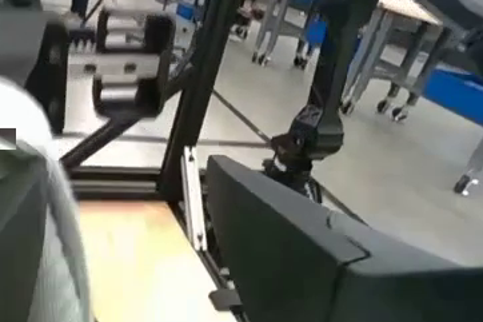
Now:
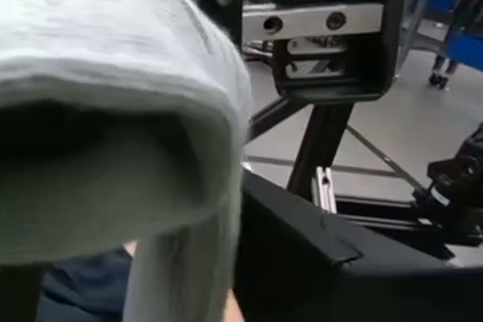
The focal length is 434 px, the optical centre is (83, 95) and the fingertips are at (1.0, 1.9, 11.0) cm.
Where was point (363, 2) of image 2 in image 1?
[150, 53]
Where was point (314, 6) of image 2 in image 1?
[119, 54]
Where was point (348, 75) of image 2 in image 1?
[141, 100]
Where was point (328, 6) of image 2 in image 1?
[127, 55]
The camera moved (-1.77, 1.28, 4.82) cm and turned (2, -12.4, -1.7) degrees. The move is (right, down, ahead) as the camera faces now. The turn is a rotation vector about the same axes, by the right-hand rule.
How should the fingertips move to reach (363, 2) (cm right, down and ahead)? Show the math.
Same point in image 1: (150, 53)
Lens distortion: small
Corrected for the turn = (150, 53) rotated by (-2, 12.4, 1.7) degrees = (252, 70)
Shift in x = 252 - 363 = -111 px
Pixels from centre = 252 - 83 = 169 px
Depth = (focal length · move right - pixels from centre · move ahead) / shift = (434 · (-1.77) - 169 · 4.82) / (-111) = (-768.18 - 814.58) / (-111) = -1582.76 / (-111) = 14.3 cm
Right of the camera ≈ 9.4 cm
Down from the camera ≈ -3.1 cm
From the fingertips = (right, down, depth) - fingertips = (9.4, -3.1, 14.3) - (1.0, 1.9, 11.0) = (8.4, -5.0, 3.3) cm
Between the fingers? no
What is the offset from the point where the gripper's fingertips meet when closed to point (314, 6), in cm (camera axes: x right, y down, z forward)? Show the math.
Same point in image 1: (119, 54)
Lens distortion: small
Corrected for the turn = (119, 54) rotated by (-2, 12.4, 1.7) degrees = (218, 70)
Shift in x = 218 - 314 = -96 px
Pixels from centre = 218 - 83 = 135 px
Depth = (focal length · move right - pixels from centre · move ahead) / shift = (434 · (-1.77) - 135 · 4.82) / (-96) = (-768.18 - 650.7) / (-96) = -1418.88 / (-96) = 14.8 cm
Right of the camera = (x - centre x) · depth / focal length = (314 - 83) · 14.8 / 434 = 7.9 cm
Down from the camera = (y - centre y) · depth / focal length = (6 - 95) · 14.8 / 434 = -3.0 cm
From the fingertips = (right, down, depth) - fingertips = (7.9, -3.0, 14.8) - (1.0, 1.9, 11.0) = (6.9, -4.9, 3.8) cm
Between the fingers? no
